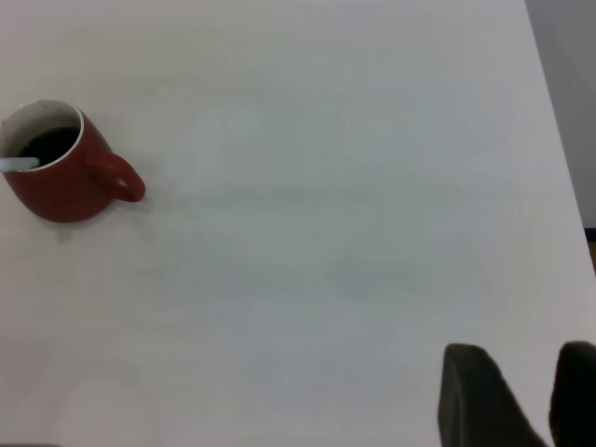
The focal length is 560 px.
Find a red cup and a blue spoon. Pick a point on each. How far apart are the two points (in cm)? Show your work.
Red cup: at (66, 182), depth ≈ 50.8 cm
Blue spoon: at (17, 165), depth ≈ 50.4 cm
Gap in the image plane ≈ 4.4 cm
Depth gap = 50.8 − 50.4 = 0.4 cm
Total distance = √(gap in the image plane² + depth gap²) = √(4.4² + 0.4²) = 4.4 cm
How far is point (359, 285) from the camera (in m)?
0.512
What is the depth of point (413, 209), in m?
0.551
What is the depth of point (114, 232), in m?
0.547
